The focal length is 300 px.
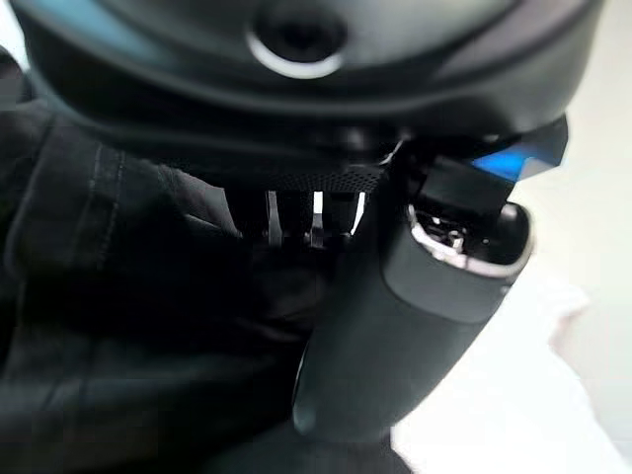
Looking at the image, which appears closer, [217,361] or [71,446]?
[71,446]

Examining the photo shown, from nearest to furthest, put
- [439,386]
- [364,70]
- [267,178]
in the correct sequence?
[364,70]
[267,178]
[439,386]

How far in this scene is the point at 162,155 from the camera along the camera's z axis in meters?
0.063

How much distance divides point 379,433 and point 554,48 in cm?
10.2

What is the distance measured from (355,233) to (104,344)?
0.101 meters

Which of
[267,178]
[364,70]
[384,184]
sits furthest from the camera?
[267,178]

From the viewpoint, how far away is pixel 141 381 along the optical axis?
0.102 meters

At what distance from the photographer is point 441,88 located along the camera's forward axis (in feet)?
0.165

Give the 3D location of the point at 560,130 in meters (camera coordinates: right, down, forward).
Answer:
(0.047, -0.024, 0.062)

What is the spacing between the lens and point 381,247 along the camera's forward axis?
0.063m

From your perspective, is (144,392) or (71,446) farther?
(144,392)

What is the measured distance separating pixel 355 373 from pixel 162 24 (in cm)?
8.2

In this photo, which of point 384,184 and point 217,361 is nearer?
point 384,184

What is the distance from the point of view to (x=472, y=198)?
6.3 centimetres

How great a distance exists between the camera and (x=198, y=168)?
0.073 meters

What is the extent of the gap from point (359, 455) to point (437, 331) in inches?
3.08

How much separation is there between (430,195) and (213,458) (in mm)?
116

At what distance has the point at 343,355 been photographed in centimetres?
7.8

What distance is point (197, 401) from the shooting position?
0.106 m

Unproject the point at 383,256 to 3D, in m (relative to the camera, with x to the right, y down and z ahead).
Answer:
(0.011, 0.002, 0.063)

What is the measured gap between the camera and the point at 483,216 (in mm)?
64

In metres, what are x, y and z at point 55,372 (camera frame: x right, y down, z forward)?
(-0.083, 0.037, 0.090)
